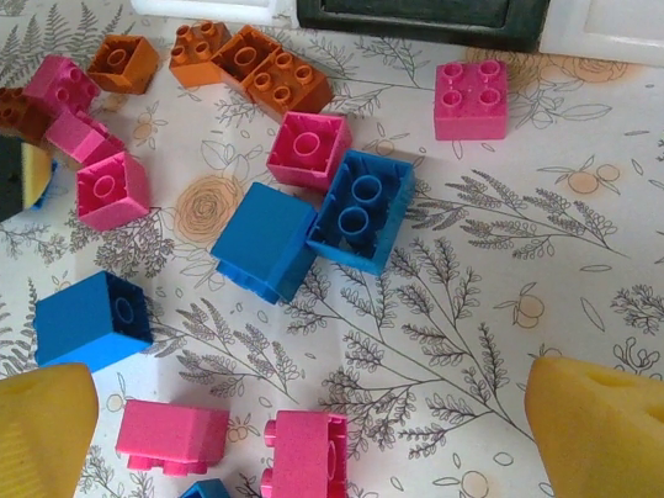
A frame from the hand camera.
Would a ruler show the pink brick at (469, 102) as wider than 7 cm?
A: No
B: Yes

A

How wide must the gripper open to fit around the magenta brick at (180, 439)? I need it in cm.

2.5 cm

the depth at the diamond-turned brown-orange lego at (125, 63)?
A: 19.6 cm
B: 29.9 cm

B

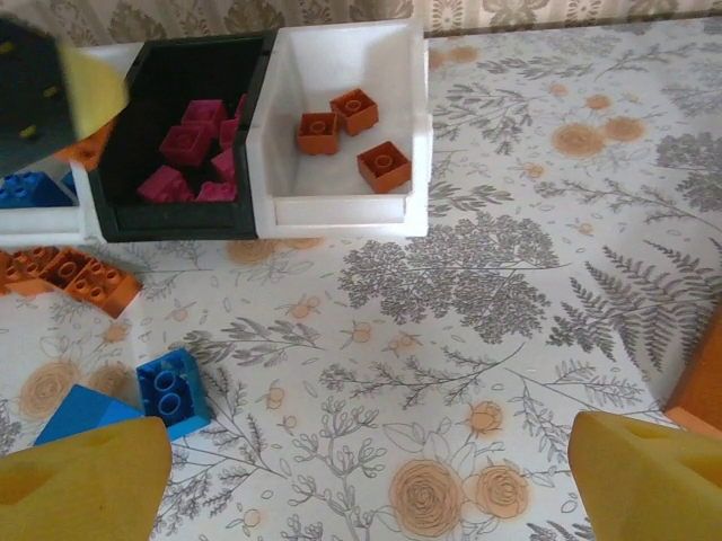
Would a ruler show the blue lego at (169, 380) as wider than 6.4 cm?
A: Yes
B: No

B

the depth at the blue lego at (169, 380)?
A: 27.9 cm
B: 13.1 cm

A

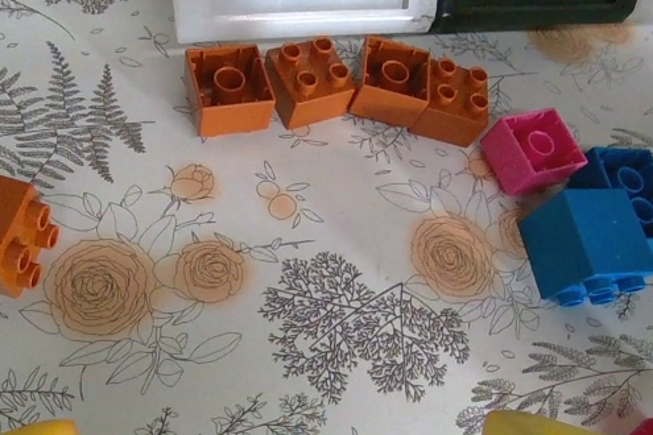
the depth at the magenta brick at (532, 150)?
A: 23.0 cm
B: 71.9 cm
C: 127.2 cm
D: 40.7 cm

A

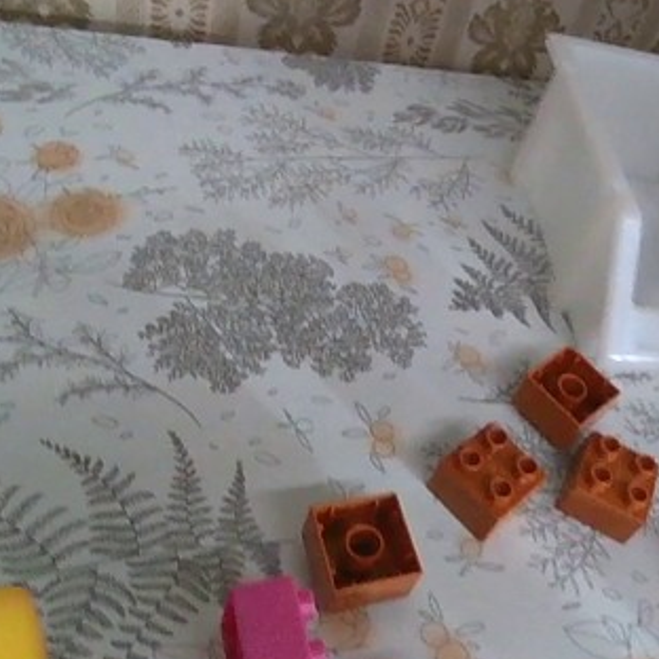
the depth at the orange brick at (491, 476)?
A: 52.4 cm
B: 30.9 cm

B

